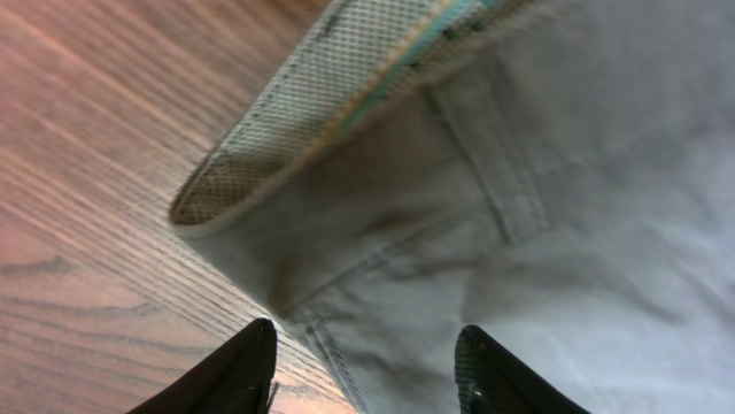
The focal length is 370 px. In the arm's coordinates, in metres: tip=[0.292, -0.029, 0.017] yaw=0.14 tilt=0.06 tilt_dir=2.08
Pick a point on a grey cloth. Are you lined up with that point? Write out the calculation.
Grey cloth: pixel (517, 207)
Going straight down, the gripper lands at: (366, 300)
Gap right in the image: about 0.041 m
Gap up in the image: about 0.030 m
Image right, in the arm's axes = (cos(yaw), sin(yaw)) = (cos(0.14), sin(0.14)) = (0.990, 0.140)
Image up, in the arm's axes = (-sin(yaw), cos(yaw)) = (-0.140, 0.990)
Move = gap right * image right + gap up * image up = 0.041 * (0.990, 0.140) + 0.030 * (-0.140, 0.990) = (0.036, 0.035) m
Goal = tip + move = (0.292, -0.029) + (0.036, 0.035) = (0.328, 0.006) m
Length of the move = sqrt(0.036^2 + 0.035^2) = 0.050 m
Lined up (within 0.02 m)? 0.050 >= 0.02, so no
